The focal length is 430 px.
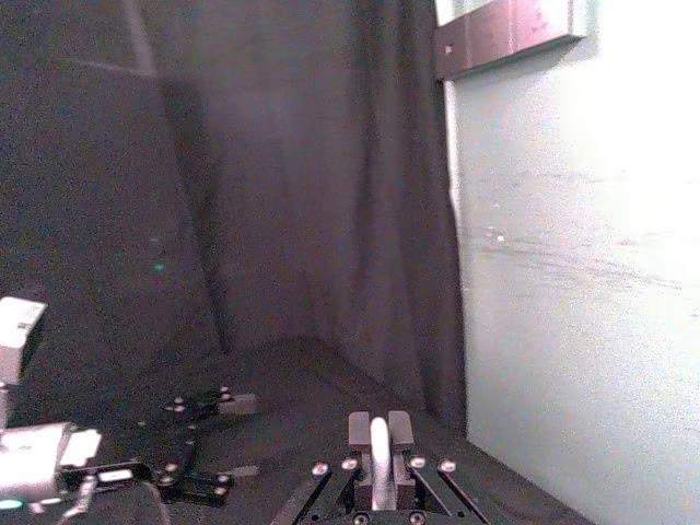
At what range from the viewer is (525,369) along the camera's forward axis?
800 mm

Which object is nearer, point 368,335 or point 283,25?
point 283,25

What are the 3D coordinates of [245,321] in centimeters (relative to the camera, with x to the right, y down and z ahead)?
(-20.7, 11.6, 85.7)

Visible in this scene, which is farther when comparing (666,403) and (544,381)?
(544,381)

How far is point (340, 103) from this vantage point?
0.808 m

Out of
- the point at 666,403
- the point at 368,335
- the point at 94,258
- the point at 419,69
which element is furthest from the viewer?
the point at 368,335

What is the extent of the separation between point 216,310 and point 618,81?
0.749m

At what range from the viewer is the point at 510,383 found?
0.838 m

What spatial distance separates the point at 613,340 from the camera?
25.50 inches

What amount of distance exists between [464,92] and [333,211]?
1.092 ft

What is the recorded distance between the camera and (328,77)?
793 mm

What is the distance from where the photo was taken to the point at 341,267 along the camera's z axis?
88.2 cm

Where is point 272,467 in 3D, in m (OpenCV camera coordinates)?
(-0.090, 0.240, 0.502)

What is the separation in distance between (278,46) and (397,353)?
0.649 m

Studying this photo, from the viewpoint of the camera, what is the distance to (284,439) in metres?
0.554

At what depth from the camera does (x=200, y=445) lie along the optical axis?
562 mm

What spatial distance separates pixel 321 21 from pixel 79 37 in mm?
391

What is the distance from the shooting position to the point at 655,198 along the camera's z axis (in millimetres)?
563

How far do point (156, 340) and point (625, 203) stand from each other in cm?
79.9

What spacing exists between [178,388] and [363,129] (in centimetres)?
57.8

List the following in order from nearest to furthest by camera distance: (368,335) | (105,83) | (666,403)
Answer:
(666,403) → (105,83) → (368,335)

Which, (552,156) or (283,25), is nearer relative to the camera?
(552,156)

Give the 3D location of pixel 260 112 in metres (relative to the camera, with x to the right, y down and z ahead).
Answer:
(-0.160, -0.272, 0.774)
